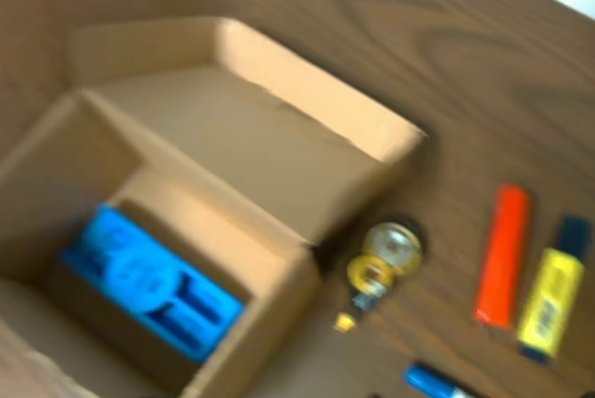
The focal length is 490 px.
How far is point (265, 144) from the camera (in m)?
0.34
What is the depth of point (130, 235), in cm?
37.5
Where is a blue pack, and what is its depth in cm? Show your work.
Pixel: (175, 300)
Opposite edges: (130, 313), (173, 254)
Size in the image = √((173 − 130)² + (313 − 254)²) = 73 px
Physical size ≈ 5.2 cm
Depth = focal length × physical size / size in the image = 490 × 5.2 / 73 = 34.9 cm
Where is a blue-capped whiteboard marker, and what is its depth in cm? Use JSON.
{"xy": [423, 379], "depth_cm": 35.4}
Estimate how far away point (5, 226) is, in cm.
32.8
